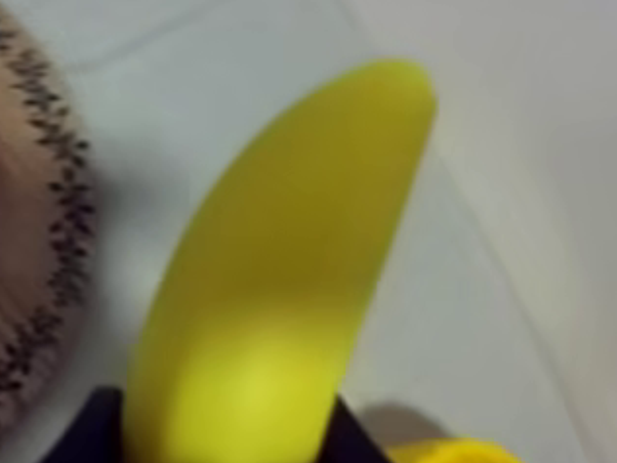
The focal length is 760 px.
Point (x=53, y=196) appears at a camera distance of 15 inches.
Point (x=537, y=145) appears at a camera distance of 19 inches.
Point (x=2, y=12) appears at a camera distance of 15 inches.
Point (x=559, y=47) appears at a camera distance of 17 inches.
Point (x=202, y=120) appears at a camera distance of 18 inches.
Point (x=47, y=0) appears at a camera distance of 16 inches.
